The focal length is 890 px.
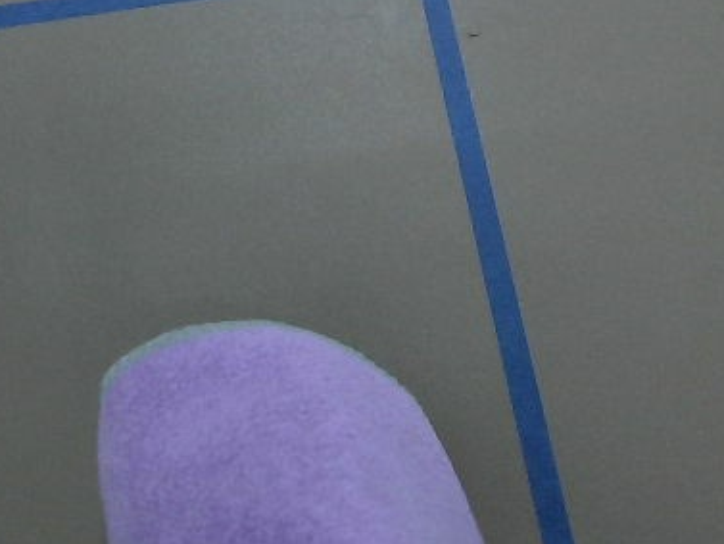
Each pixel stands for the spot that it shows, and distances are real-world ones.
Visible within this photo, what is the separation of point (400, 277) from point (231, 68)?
10.3 centimetres

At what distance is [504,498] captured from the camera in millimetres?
308

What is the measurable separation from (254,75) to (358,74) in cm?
4.0

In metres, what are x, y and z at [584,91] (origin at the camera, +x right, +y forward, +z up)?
(0.085, 0.343, 0.069)

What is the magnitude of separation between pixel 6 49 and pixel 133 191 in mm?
78

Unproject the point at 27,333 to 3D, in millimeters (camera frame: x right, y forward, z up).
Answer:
(-118, 307, -22)

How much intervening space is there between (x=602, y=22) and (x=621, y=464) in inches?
6.54

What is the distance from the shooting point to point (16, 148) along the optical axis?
32.1cm

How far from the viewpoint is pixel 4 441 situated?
0.979ft

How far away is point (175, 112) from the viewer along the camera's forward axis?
0.329m

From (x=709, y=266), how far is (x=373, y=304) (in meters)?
0.122

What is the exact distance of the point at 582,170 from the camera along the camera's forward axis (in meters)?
0.336

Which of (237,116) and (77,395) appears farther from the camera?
(237,116)

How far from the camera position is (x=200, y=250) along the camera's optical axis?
12.52 inches

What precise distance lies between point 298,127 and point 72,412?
13.1cm

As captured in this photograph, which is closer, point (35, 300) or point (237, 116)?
point (35, 300)

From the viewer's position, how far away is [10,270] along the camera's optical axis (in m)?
0.311

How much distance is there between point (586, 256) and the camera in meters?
0.329

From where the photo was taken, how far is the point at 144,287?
0.314m

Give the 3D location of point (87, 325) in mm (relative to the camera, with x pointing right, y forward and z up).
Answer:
(-97, 309, -19)
